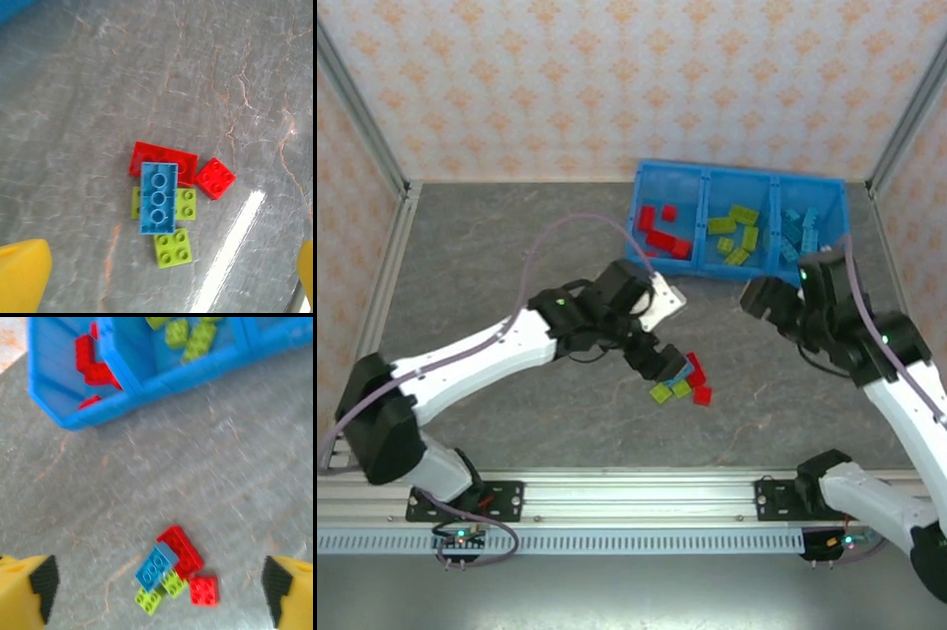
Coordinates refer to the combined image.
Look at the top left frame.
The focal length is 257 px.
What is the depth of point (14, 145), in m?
0.254
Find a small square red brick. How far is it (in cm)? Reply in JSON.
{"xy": [215, 178], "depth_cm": 26.1}
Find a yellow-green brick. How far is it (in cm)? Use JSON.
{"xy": [186, 204], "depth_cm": 25.8}
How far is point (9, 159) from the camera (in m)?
0.250
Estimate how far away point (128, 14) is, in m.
0.309
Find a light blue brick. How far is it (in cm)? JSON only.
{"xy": [158, 198], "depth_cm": 23.3}
